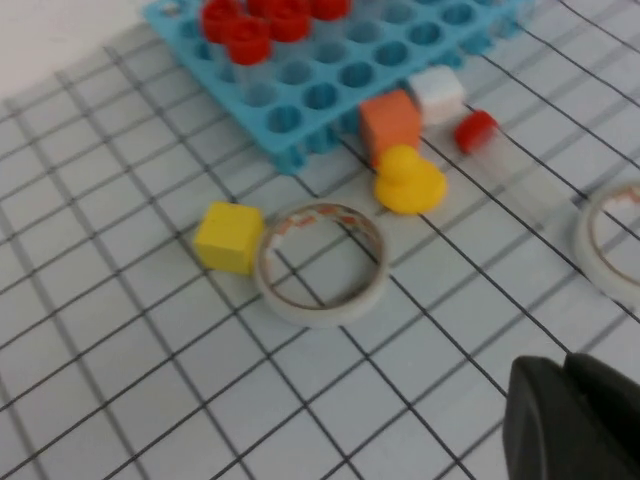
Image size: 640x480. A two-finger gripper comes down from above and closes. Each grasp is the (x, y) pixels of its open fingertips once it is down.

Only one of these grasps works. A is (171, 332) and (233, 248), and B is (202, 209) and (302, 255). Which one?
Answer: B

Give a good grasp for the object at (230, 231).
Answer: [[250, 314], [291, 267]]

